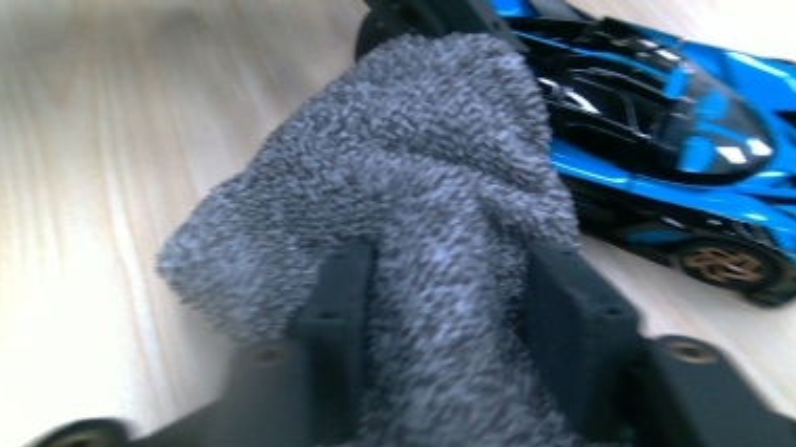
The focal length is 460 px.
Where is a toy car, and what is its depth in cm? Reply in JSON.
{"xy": [704, 143], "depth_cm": 12.1}
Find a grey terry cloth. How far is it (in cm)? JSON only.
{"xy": [402, 164], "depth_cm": 9.2}
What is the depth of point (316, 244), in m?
0.095
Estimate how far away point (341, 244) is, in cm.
9.4
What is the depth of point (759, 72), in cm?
13.3
